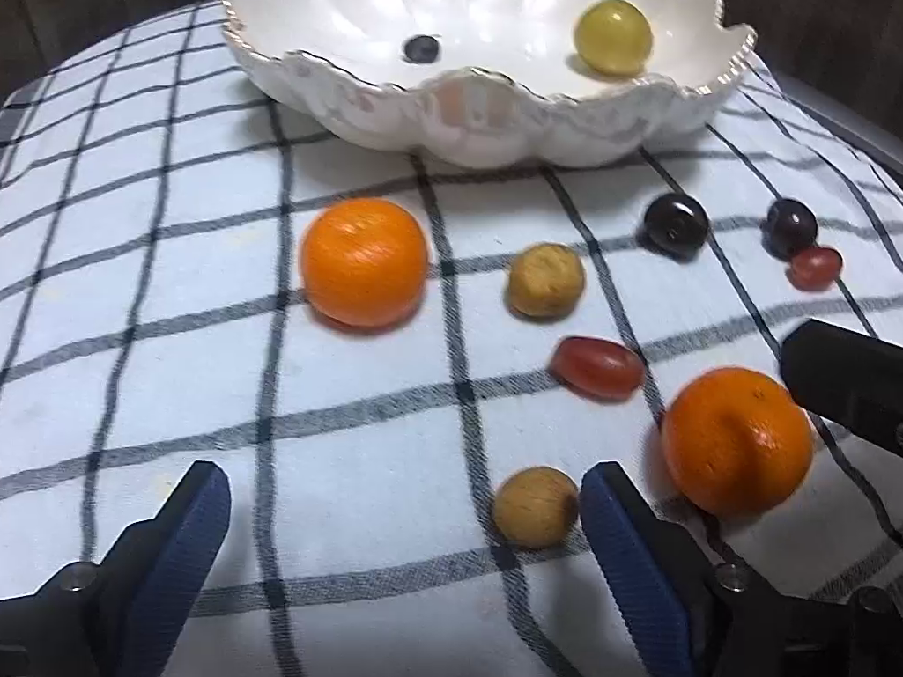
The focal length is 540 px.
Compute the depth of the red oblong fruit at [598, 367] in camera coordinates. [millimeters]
159
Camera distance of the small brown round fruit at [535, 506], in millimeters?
127
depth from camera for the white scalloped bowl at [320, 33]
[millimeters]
301
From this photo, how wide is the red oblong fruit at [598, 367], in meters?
0.018
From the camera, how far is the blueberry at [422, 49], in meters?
0.291
